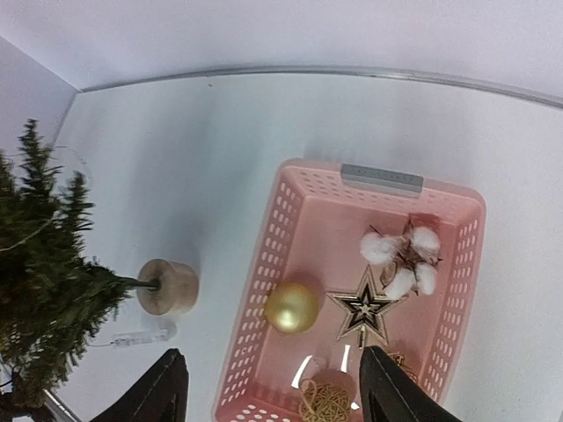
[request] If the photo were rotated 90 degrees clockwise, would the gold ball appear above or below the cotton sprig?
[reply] above
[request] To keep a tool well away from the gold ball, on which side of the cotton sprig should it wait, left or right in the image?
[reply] right
